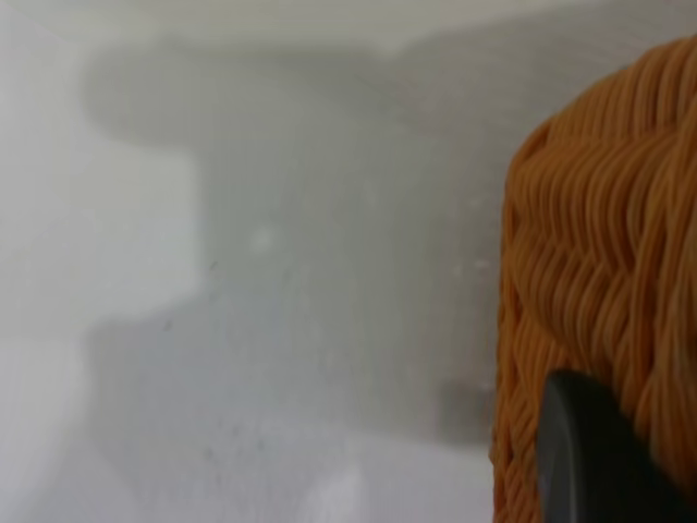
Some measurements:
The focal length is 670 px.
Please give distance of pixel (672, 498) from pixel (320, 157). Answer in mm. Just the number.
150

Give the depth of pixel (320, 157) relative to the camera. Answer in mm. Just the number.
213

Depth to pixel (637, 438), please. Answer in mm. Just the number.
103

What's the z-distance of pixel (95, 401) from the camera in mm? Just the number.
207

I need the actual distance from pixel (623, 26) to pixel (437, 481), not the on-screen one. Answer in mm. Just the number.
170

